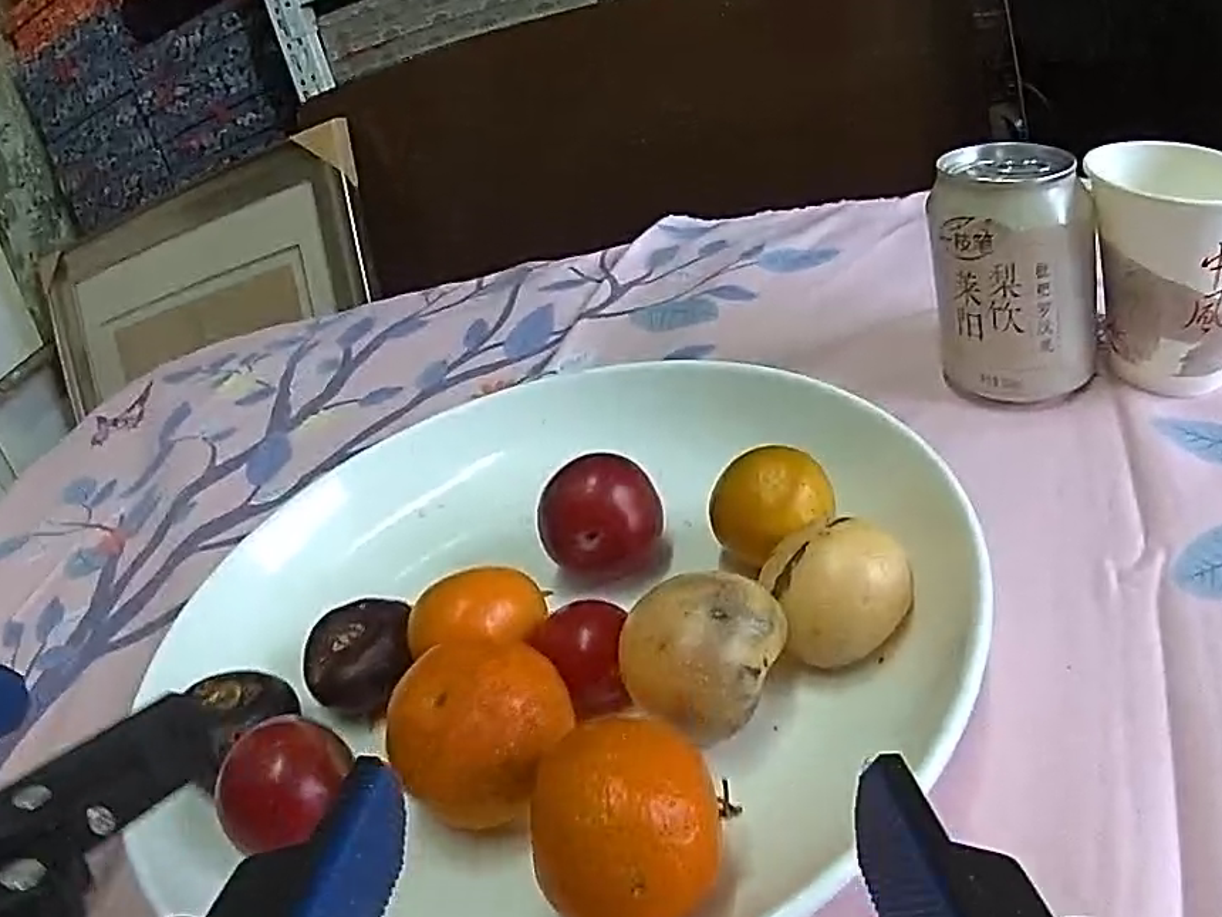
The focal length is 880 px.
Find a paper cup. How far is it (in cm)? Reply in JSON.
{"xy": [1178, 266], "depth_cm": 25.1}
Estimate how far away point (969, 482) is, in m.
0.287
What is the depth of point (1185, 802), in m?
0.170
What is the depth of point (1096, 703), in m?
0.201
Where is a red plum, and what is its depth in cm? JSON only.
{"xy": [282, 786], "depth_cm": 19.8}
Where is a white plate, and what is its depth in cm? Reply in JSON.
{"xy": [897, 489], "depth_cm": 25.1}
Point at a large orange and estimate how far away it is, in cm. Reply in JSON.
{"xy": [624, 828], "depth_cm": 15.8}
